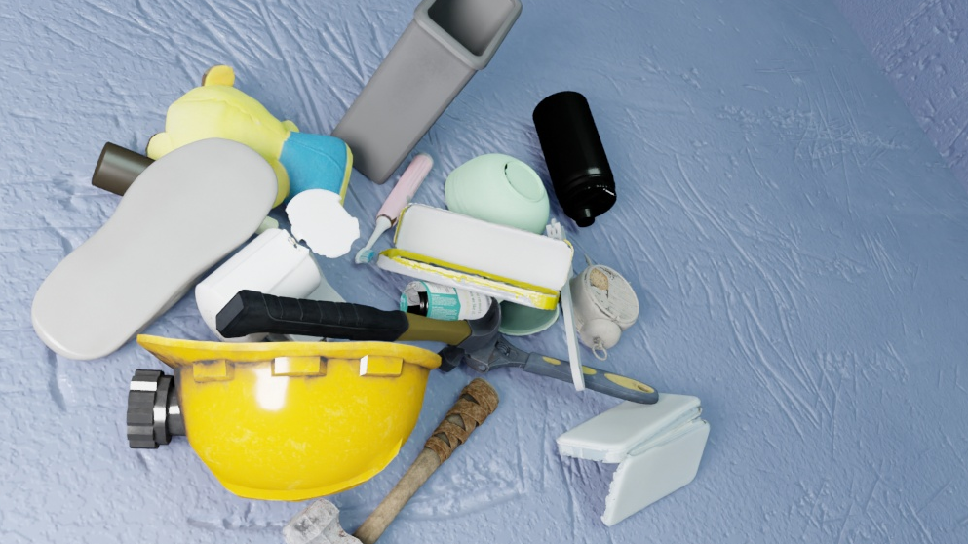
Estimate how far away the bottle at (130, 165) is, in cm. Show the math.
Edges: (97, 160), (276, 227)
Real span ~ 19.2 cm
Span in pixels = sqrt((276 - 97)**2 + (227 - 160)**2) = 191 px
Focal length ~ 890 px
Depth = focal length * real span / span in pixels = 890 * 19.2 / 191 = 89.5 cm
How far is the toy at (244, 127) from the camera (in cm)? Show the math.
Edges: (170, 106), (350, 176)
Real span ~ 20.9 cm
Span in pixels = sqrt((350 - 170)**2 + (176 - 106)**2) = 193 px
Depth = focal length * real span / span in pixels = 890 * 20.9 / 193 = 96.4 cm
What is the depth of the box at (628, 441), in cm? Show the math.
Edges: (585, 459), (697, 397)
Real span ~ 15.3 cm
Span in pixels = sqrt((697 - 585)**2 + (459 - 397)**2) = 128 px
Depth = focal length * real span / span in pixels = 890 * 15.3 / 128 = 106.4 cm
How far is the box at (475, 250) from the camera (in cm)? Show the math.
Edges: (394, 235), (568, 279)
Real span ~ 20.4 cm
Span in pixels = sqrt((568 - 394)**2 + (279 - 235)**2) = 179 px
Depth = focal length * real span / span in pixels = 890 * 20.4 / 179 = 101.4 cm
